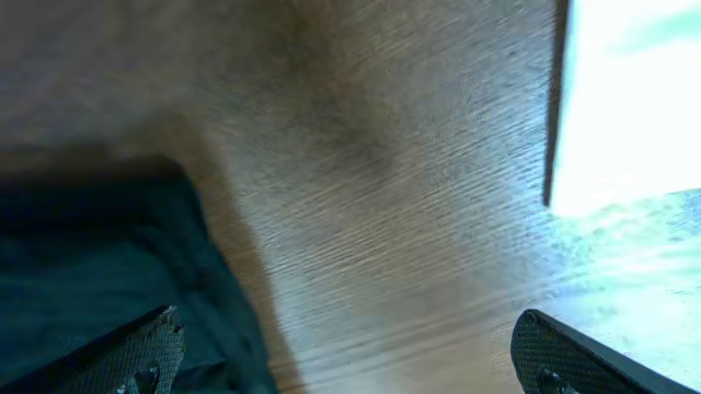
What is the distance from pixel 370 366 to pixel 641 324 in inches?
4.99

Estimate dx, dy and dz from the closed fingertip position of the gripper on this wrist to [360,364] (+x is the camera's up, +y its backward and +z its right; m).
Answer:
(-0.052, -0.087, 0.007)

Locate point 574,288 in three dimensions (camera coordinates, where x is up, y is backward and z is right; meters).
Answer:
(-0.040, -0.150, 0.097)

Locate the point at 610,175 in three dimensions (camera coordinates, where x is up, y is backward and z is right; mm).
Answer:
(7, -121, 90)

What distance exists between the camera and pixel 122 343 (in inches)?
2.78

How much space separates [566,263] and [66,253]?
0.202 metres

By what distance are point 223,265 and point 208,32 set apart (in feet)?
0.297

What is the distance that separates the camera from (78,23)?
0.105 m

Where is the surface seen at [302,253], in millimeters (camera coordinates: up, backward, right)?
(-24, -146, -18)

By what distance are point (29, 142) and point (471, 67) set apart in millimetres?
153

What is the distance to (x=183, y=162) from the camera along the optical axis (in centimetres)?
12.7

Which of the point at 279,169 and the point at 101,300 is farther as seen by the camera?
the point at 101,300

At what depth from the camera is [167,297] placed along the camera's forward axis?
6.10 inches

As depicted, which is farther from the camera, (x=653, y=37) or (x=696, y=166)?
(x=696, y=166)

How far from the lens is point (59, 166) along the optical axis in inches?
5.09

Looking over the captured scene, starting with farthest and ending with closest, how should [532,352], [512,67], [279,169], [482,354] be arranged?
[482,354]
[279,169]
[512,67]
[532,352]

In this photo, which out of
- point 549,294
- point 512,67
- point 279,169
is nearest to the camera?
point 512,67

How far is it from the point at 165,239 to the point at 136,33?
7.7 centimetres

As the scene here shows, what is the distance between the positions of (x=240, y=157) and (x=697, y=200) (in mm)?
165

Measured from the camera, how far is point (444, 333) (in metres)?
0.167

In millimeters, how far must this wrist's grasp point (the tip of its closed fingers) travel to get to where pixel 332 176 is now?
53

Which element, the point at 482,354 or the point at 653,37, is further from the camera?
the point at 482,354

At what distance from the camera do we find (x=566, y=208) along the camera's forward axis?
0.130 m

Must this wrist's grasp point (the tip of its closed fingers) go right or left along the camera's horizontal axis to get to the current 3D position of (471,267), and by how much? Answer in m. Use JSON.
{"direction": "right", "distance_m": 0.051}

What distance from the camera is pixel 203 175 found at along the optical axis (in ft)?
0.424

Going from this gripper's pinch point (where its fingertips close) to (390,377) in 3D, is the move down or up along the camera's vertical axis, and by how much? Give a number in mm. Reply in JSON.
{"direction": "down", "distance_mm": 61}

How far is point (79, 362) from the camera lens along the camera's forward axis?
6.2 centimetres
